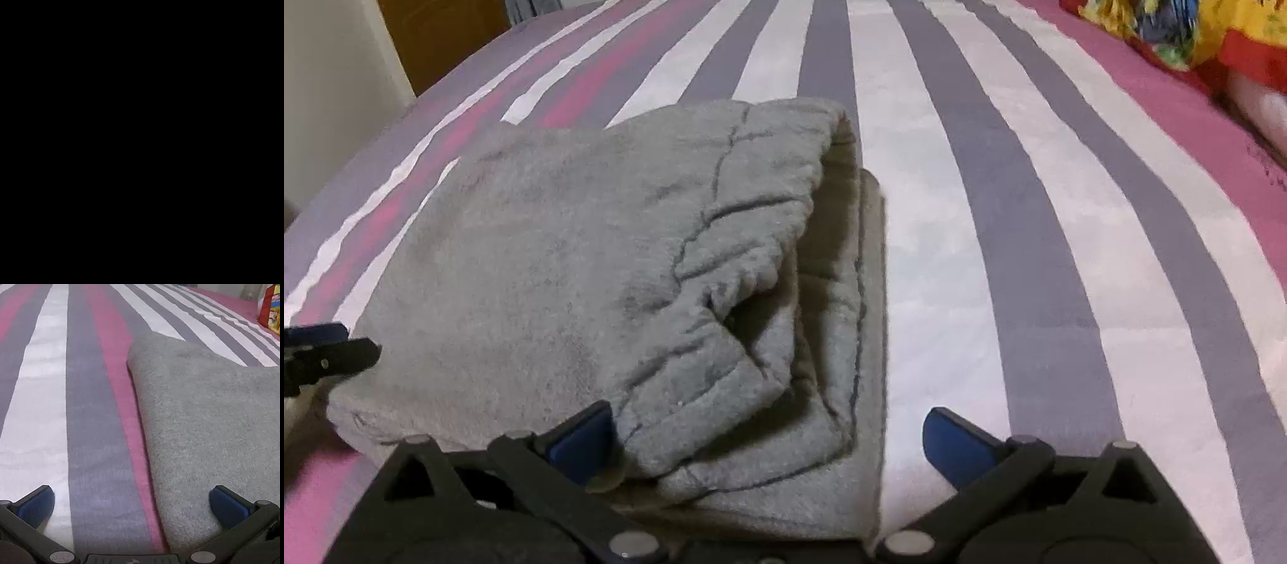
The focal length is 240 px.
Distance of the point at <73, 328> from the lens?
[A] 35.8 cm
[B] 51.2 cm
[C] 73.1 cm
A

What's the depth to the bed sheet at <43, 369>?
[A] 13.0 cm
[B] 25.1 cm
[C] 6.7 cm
B

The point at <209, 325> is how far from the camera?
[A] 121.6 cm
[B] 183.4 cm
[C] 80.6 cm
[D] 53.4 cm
D

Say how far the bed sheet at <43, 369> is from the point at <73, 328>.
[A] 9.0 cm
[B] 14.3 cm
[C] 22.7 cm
B

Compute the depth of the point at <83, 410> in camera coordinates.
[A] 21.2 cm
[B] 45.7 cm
A

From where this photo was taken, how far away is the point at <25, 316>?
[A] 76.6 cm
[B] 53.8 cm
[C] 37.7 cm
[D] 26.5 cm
C

